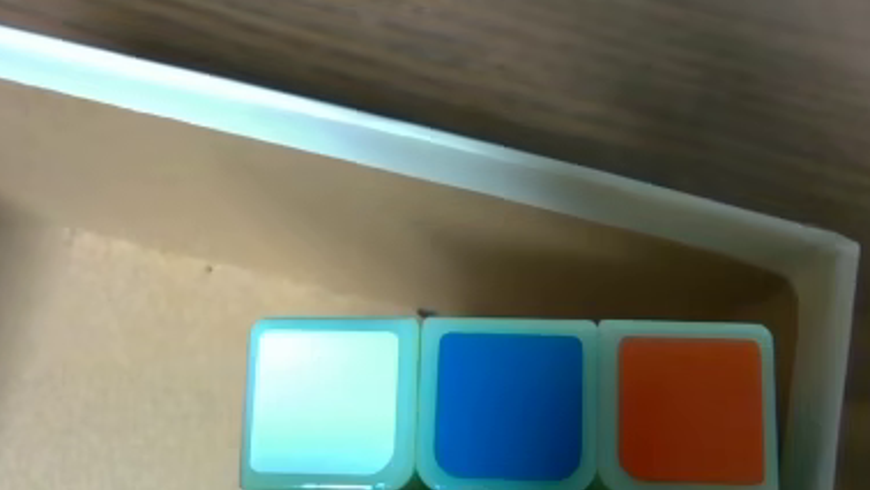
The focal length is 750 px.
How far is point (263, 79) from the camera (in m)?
0.209
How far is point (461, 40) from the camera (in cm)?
21.7
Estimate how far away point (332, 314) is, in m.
0.195
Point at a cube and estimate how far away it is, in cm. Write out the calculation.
Location: (507, 424)
Endpoints: (423, 406), (595, 409)
Span in pixels = sqrt((595 - 423)**2 + (409 - 406)**2) = 172 px
True span ~ 1.7 cm
Distance from the camera = focal length * true span / span in pixels = 750 * 1.7 / 172 = 7.4 cm
